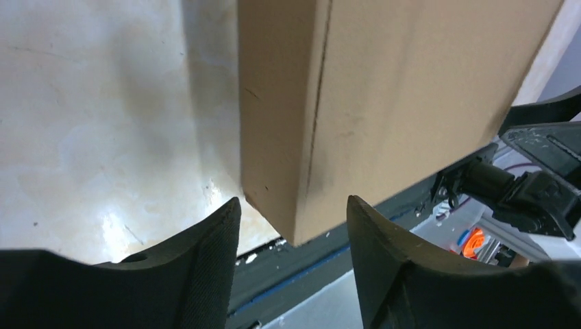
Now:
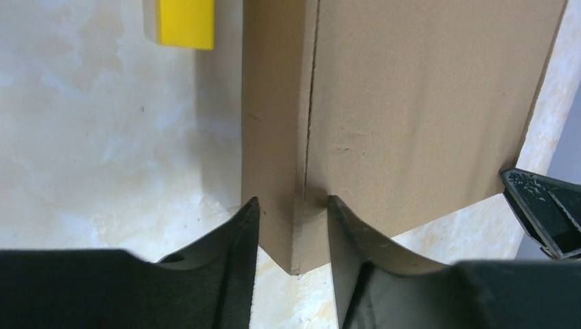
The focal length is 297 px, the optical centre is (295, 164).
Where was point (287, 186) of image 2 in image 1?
moved
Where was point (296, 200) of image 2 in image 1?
moved
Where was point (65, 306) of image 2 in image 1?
on the gripper
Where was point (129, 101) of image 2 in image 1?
out of view
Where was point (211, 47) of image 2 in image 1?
out of view
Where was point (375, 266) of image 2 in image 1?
on the gripper
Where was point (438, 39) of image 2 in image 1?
out of view
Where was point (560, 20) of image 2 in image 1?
out of view
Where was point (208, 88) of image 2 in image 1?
out of view
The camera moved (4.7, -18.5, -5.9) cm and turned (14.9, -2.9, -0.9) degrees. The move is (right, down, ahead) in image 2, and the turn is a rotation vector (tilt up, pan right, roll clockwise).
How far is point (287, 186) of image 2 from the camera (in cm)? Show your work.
In image 1: it moved, so can't triangulate
Estimated depth ≈ 14.0 cm
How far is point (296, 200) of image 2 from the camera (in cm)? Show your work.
In image 1: it moved, so can't triangulate
Estimated depth ≈ 13.9 cm
